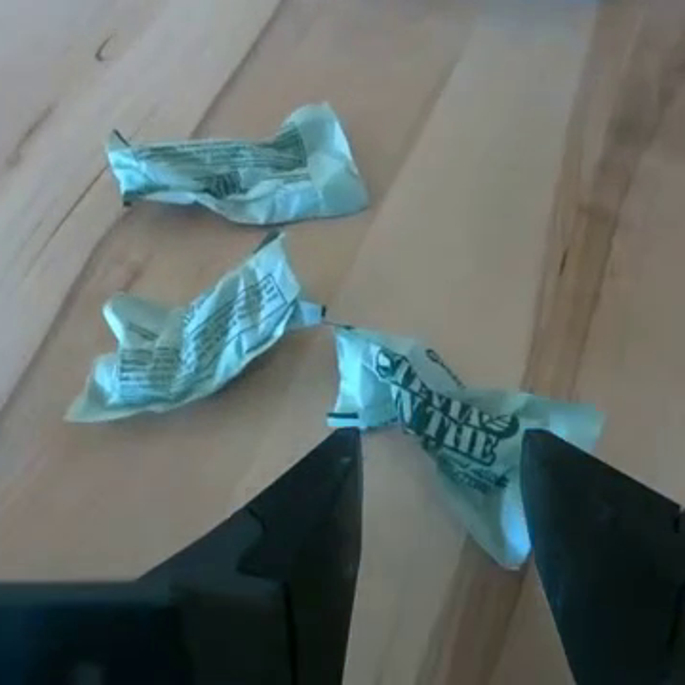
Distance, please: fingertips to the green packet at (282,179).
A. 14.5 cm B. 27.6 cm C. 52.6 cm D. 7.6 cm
D
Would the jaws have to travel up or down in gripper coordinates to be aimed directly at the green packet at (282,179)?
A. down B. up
B
